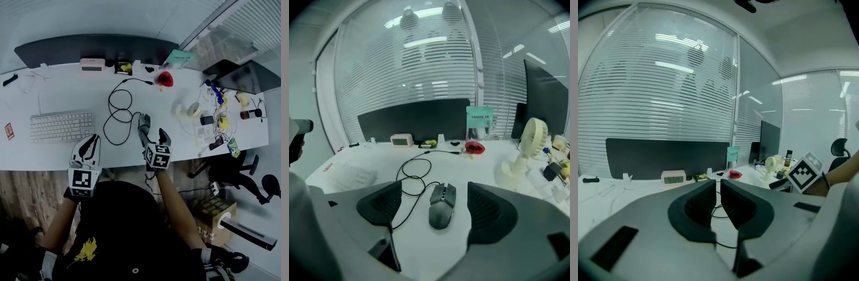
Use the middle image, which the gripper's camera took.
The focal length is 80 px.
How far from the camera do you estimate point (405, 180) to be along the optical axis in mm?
291

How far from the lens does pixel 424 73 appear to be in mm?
411

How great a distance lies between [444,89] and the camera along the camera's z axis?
43.4 centimetres

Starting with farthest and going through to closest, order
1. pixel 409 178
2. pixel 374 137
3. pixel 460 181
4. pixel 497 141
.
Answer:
1. pixel 374 137
2. pixel 497 141
3. pixel 409 178
4. pixel 460 181

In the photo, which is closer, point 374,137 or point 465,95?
point 465,95

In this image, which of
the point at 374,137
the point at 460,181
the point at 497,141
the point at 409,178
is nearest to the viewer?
the point at 460,181

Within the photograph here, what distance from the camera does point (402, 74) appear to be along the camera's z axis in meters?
0.431

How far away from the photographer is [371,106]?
54.7 centimetres

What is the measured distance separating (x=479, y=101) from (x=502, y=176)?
40.3 centimetres

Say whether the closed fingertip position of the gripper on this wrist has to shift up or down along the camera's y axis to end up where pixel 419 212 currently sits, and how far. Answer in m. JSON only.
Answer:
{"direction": "down", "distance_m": 0.146}

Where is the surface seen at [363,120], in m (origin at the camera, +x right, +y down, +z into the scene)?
(-0.520, -0.157, 0.548)

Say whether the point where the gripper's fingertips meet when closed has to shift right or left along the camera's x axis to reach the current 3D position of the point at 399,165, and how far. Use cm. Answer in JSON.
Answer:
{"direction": "left", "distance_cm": 13.9}

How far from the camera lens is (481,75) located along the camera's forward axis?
13.36 inches

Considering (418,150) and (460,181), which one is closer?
(460,181)

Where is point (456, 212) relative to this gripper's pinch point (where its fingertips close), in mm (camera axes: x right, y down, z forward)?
(74, 139, 68)

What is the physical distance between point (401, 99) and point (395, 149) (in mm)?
325

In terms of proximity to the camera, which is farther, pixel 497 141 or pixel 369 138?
pixel 369 138

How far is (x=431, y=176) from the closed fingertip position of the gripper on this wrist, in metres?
0.207

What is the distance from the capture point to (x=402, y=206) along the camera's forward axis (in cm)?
20.4

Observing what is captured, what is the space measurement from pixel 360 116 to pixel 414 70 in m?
0.525

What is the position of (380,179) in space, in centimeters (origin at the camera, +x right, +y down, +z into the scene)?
(-20.0, 15.8, 29.6)

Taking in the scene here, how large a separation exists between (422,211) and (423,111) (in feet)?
1.465

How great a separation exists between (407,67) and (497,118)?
645 millimetres

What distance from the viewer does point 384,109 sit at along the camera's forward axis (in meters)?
0.481

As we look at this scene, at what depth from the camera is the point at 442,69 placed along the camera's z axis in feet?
1.272

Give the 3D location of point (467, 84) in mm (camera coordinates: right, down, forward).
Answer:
(217, -325, 397)

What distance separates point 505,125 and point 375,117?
0.882 meters
